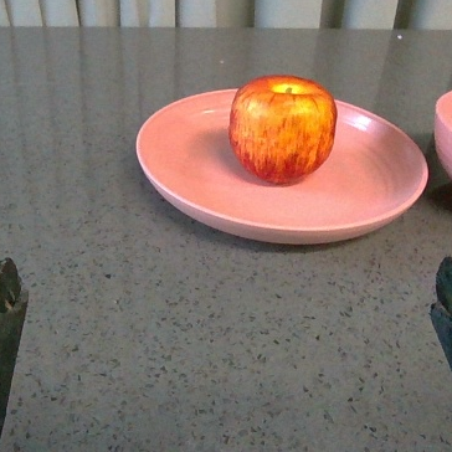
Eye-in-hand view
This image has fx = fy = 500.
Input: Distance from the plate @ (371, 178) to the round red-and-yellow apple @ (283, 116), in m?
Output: My estimate is 0.087 m.
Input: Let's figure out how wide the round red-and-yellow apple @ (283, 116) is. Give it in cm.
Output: Maybe 6.5 cm.
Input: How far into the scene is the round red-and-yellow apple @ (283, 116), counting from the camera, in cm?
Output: 29.3 cm or so.
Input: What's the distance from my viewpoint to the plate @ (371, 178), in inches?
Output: Roughly 13.0 in.
